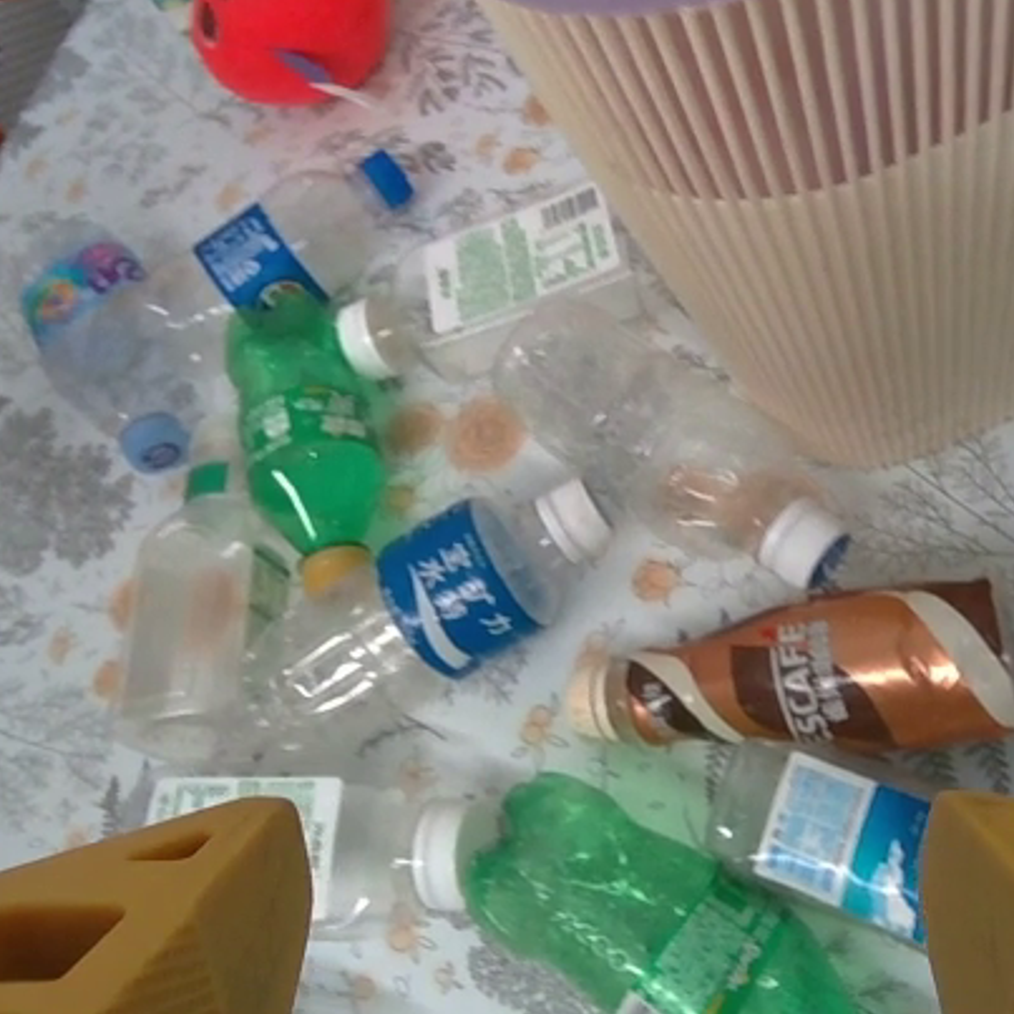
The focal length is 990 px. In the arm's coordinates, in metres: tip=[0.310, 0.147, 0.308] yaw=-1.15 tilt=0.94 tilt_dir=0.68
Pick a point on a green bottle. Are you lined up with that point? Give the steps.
Green bottle: at (657, 927)
Spot straight below the gripper: (882, 912)
Error right in the picture ≈ -0.069 m
Error up in the picture ≈ -0.003 m
Picture right, in the arm's axes = (cos(yaw), sin(yaw)) = (cos(-1.15), sin(-1.15)) = (0.408, -0.913)
Picture up, in the arm's axes = (-sin(yaw), cos(yaw)) = (0.913, 0.408)
Move = error right · picture right + error up · picture up = -0.069 · (0.408, -0.913) + (-0.003) · (0.913, 0.408) = (-0.031, 0.062) m
Goal = tip + move = (0.310, 0.147) + (-0.031, 0.062) = (0.279, 0.209) m
Length of the move = √((-0.031)² + 0.062²) = 0.069 m
Lined up (within 0.02 m)? 0.069 ≥ 0.02, so no
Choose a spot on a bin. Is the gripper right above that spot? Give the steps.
Bin: at (934, 184)
Spot straight below the gripper: (882, 912)
Error right in the picture ≈ 0.044 m
Error up in the picture ≈ 0.152 m
Picture right, in the arm's axes = (cos(yaw), sin(yaw)) = (cos(-1.15), sin(-1.15)) = (0.408, -0.913)
Picture up, in the arm's axes = (-sin(yaw), cos(yaw)) = (0.913, 0.408)
Move = error right · picture right + error up · picture up = 0.044 · (0.408, -0.913) + 0.152 · (0.913, 0.408) = (0.157, 0.022) m
Goal = tip + move = (0.310, 0.147) + (0.157, 0.022) = (0.467, 0.169) m
Length of the move = √(0.157² + 0.022²) = 0.159 m
Lined up (within 0.02 m)? 0.159 ≥ 0.02, so no
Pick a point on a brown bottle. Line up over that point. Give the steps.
Brown bottle: at (834, 668)
Spot straight below the gripper: (882, 912)
Error right in the picture ≈ -0.006 m
Error up in the picture ≈ 0.074 m
Picture right, in the arm's axes = (cos(yaw), sin(yaw)) = (cos(-1.15), sin(-1.15)) = (0.408, -0.913)
Picture up, in the arm's axes = (-sin(yaw), cos(yaw)) = (0.913, 0.408)
Move = error right · picture right + error up · picture up = -0.006 · (0.408, -0.913) + 0.074 · (0.913, 0.408) = (0.065, 0.036) m
Goal = tip + move = (0.310, 0.147) + (0.065, 0.036) = (0.375, 0.183) m
Length of the move = √(0.065² + 0.036²) = 0.074 m
Lined up already (within 0.02 m)? 0.074 ≥ 0.02, so no
